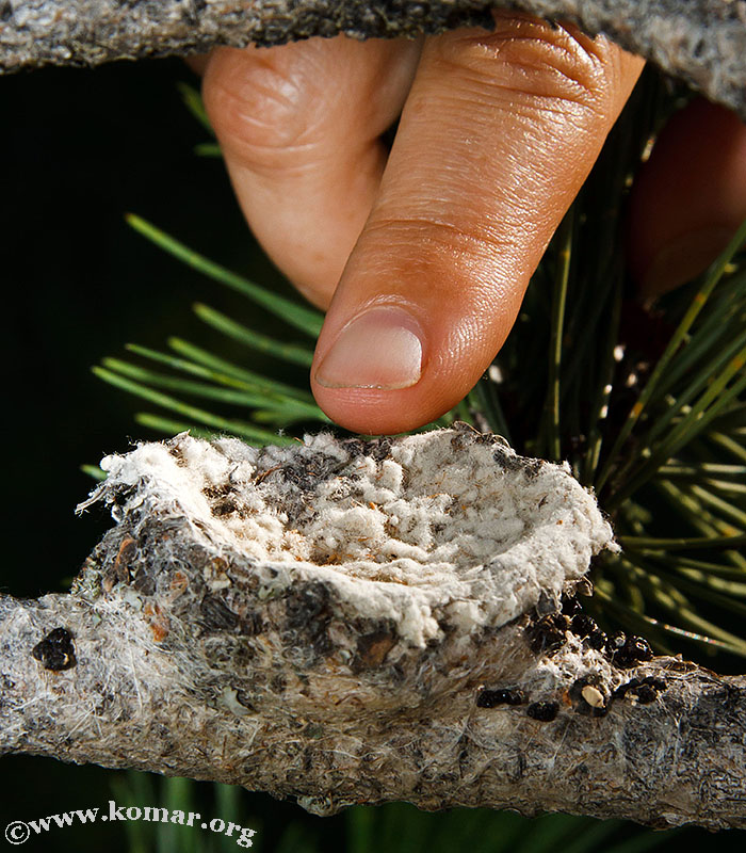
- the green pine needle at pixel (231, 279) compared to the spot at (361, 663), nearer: The spot at (361, 663).
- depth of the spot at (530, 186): 13.1 cm.
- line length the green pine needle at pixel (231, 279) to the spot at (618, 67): 5.3 cm.
